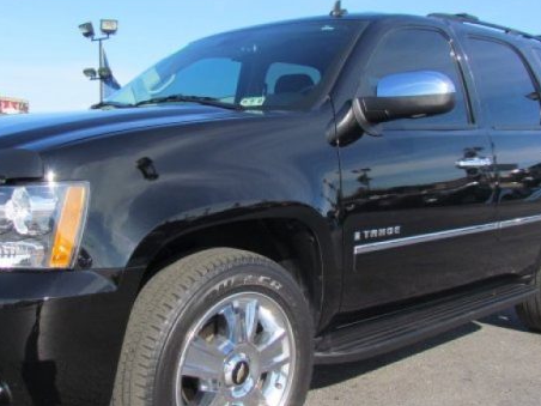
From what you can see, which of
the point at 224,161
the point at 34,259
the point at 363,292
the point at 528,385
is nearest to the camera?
the point at 34,259

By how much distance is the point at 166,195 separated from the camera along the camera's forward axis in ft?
7.83

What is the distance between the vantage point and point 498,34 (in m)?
4.64

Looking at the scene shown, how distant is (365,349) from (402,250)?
0.54 metres

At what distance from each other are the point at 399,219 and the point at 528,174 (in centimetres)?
140

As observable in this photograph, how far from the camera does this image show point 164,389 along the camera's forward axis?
2352 mm

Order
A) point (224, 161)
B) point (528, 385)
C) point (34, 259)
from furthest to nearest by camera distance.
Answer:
1. point (528, 385)
2. point (224, 161)
3. point (34, 259)

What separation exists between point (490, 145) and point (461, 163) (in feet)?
1.27

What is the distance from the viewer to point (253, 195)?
8.67 feet

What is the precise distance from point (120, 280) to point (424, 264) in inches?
70.9

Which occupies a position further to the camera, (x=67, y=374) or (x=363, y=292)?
(x=363, y=292)

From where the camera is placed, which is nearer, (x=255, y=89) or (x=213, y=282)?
(x=213, y=282)

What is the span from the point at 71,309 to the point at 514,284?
319 centimetres

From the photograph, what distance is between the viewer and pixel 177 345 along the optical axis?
2.38 meters

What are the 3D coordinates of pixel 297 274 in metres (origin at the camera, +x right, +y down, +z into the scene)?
(0.12, 0.32, 3.07)

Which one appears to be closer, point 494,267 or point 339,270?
point 339,270

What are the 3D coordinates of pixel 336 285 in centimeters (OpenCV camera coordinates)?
(29, 36, 306)

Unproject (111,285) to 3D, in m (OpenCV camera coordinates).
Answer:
(-0.51, 0.27, 2.22)

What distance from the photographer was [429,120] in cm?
363

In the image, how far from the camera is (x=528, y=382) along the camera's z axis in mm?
3934

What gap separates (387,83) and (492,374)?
192 centimetres

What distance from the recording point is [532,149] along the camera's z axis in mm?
4368

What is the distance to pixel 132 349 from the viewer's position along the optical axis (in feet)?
7.58
